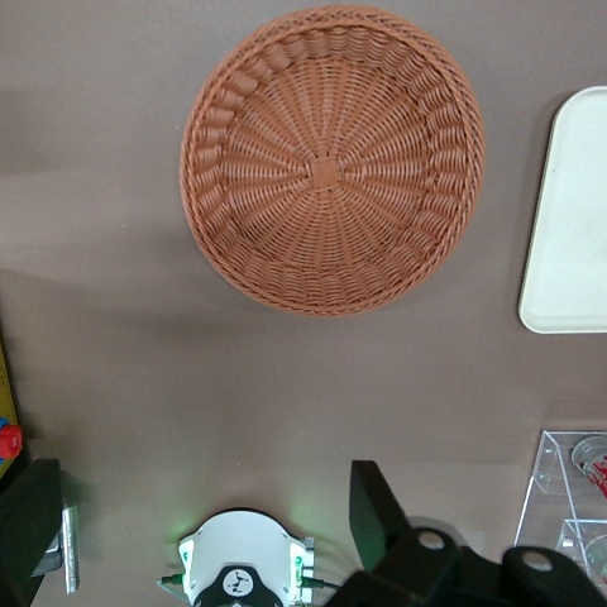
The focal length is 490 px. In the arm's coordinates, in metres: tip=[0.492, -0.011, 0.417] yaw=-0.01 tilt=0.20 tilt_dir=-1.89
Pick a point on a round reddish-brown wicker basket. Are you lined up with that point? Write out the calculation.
Round reddish-brown wicker basket: at (334, 148)
Where the gripper would land: (255, 229)
Error right in the picture ≈ 0.083 m
Error up in the picture ≈ 0.085 m
Picture right, in the arm's axes = (cos(yaw), sin(yaw)) = (cos(-0.01), sin(-0.01)) = (1.000, -0.010)
Picture up, in the arm's axes = (-sin(yaw), cos(yaw)) = (0.010, 1.000)
Move = error right * picture right + error up * picture up = 0.083 * (1.000, -0.010) + 0.085 * (0.010, 1.000) = (0.084, 0.084) m
New position = tip + move = (0.492, -0.011) + (0.084, 0.084) = (0.576, 0.073) m
Distance to move = sqrt(0.084^2 + 0.084^2) = 0.119 m
Lined up (within 0.02 m)? 0.119 >= 0.02, so no
